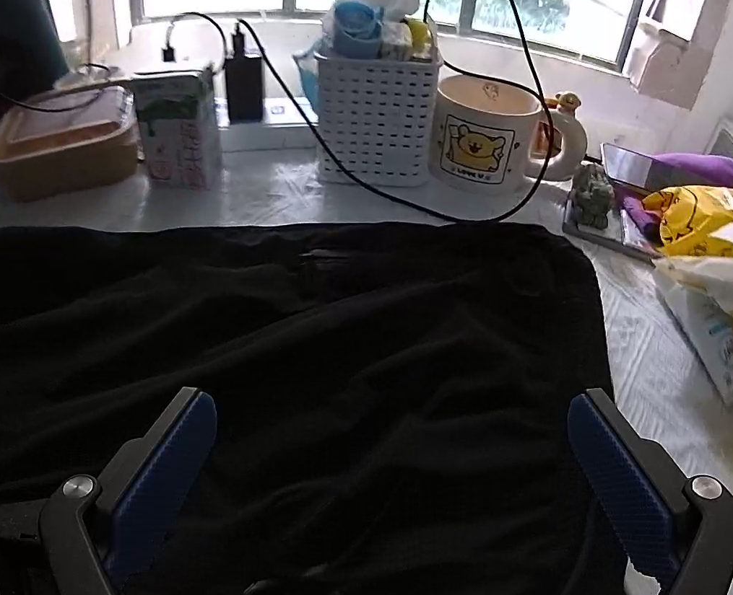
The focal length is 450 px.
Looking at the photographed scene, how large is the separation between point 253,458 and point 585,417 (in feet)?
0.551

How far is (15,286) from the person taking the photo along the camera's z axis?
0.898ft

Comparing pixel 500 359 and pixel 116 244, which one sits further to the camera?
pixel 116 244

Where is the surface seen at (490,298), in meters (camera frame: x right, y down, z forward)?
(0.078, 0.001, 0.273)

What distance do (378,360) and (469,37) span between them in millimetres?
1877

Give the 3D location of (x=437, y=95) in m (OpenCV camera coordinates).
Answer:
(0.060, -0.175, 0.357)

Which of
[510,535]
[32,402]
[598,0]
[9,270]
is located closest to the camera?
[510,535]

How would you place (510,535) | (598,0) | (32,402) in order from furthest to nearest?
(598,0) > (32,402) > (510,535)

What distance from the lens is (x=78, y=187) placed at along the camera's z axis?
14.48 inches

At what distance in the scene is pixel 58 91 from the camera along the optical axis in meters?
0.364

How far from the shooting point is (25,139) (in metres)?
0.320

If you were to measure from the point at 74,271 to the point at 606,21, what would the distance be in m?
2.183

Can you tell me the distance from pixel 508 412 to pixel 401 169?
0.781 ft

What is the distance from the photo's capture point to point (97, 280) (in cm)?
29.0

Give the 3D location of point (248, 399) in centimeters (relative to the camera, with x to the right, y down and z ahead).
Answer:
(-6.4, 5.6, 23.3)

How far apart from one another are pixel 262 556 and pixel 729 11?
2322 millimetres

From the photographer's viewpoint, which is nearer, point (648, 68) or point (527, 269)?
point (527, 269)

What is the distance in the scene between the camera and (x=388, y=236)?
1.019 ft

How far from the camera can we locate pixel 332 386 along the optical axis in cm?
23.9

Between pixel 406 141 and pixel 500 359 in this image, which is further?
pixel 406 141

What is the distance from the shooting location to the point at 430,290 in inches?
10.74

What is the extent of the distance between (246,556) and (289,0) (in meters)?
1.965

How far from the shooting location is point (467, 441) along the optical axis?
0.213 metres
